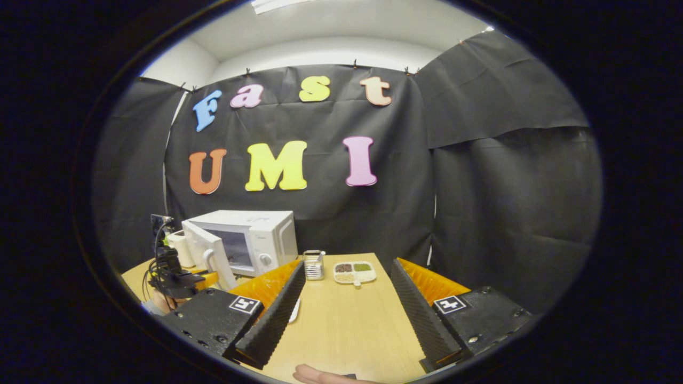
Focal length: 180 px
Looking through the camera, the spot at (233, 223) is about 520 mm away.
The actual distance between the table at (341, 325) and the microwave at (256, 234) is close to 398 mm.
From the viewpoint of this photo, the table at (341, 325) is 316 mm away.
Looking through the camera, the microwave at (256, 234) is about 490 mm away.
